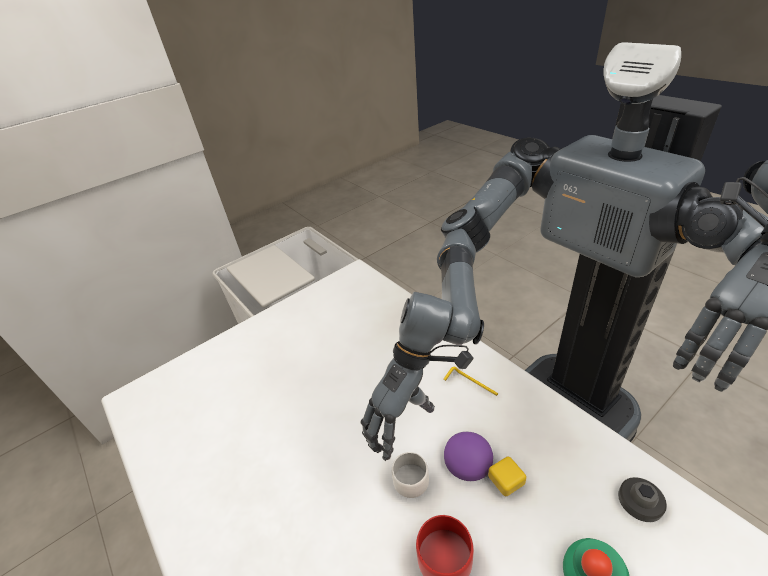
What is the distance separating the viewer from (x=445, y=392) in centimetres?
103.6

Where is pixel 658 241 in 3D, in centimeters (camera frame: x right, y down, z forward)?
(58.7, -9.9, 93.2)

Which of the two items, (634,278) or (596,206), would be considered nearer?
(596,206)

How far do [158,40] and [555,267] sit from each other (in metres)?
2.242

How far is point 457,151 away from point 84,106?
10.603 feet

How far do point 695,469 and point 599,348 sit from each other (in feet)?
2.267

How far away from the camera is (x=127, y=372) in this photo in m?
1.882

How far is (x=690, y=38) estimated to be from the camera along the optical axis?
4.911m

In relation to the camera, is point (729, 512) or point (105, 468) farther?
point (105, 468)

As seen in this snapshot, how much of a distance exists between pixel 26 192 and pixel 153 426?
922 mm

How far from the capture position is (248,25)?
9.416ft

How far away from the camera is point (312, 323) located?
1.267 m

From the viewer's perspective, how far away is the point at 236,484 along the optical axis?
0.909m

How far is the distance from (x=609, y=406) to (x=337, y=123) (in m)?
2.976

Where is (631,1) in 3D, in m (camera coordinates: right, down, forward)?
(2.945, -3.409, 5.183)

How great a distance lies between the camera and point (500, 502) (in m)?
0.829

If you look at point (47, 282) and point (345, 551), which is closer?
point (345, 551)

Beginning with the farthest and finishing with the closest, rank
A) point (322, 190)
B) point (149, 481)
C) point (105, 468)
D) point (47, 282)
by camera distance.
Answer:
point (322, 190)
point (105, 468)
point (47, 282)
point (149, 481)

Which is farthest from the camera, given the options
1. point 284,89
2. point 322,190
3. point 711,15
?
point 711,15

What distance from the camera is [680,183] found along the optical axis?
0.867 meters

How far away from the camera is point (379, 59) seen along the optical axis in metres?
3.602

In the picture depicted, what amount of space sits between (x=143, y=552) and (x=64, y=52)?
1.692 metres

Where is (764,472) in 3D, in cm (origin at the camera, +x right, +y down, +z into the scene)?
(139.1, 67.4, 159.2)
